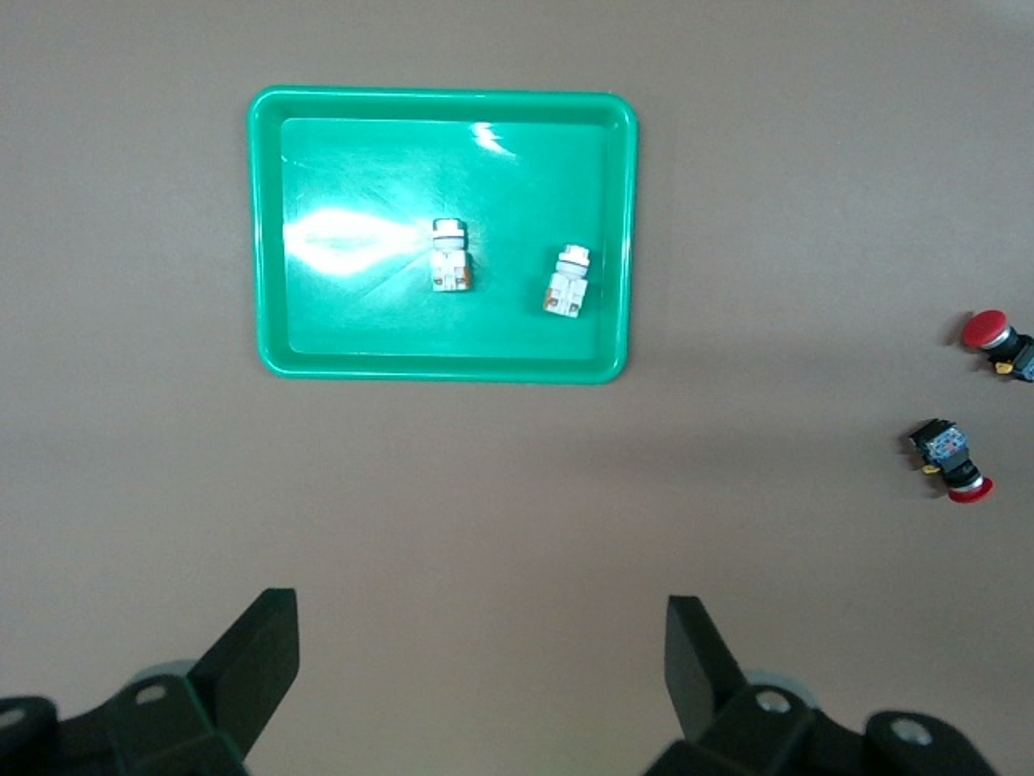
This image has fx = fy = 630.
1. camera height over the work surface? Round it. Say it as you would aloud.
Fifty-nine centimetres.
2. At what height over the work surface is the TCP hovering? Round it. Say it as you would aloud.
Forty-four centimetres.
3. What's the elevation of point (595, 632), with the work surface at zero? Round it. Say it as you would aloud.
Zero centimetres.
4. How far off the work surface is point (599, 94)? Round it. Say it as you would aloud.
Two centimetres.
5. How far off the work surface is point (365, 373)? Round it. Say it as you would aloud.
Two centimetres.
